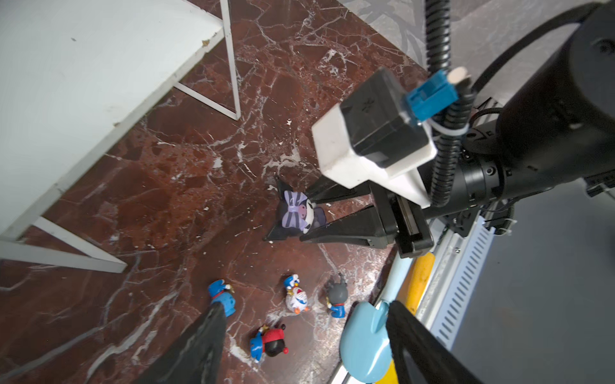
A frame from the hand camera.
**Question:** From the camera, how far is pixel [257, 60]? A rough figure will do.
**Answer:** I'd estimate 48 cm.

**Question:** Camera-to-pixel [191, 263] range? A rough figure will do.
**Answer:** Pixel [191, 263] sits about 31 cm away.

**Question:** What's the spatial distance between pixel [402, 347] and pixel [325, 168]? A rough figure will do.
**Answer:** Roughly 7 cm in a straight line.

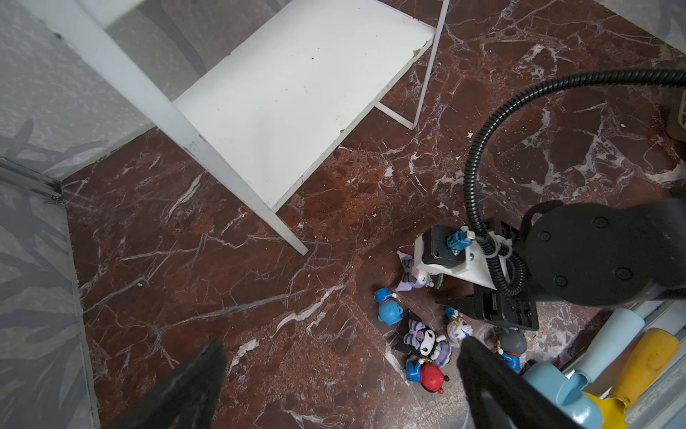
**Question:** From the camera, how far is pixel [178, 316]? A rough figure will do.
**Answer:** I'd estimate 38 cm.

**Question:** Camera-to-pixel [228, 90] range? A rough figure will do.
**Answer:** Pixel [228, 90] sits about 29 cm away.

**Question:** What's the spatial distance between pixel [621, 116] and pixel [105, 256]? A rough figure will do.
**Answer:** Roughly 92 cm in a straight line.

